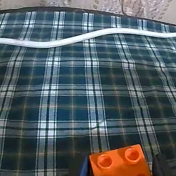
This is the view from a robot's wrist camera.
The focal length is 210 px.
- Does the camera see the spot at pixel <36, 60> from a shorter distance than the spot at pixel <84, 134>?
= no
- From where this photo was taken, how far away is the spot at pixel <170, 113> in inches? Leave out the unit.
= 6.6
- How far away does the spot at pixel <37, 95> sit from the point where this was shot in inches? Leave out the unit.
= 6.6
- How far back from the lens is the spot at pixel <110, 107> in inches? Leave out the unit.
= 6.6
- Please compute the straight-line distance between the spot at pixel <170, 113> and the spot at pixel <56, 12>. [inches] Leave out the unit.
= 7.7
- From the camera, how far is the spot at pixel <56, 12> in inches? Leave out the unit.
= 10.4
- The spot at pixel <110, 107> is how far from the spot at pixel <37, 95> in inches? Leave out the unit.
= 2.4
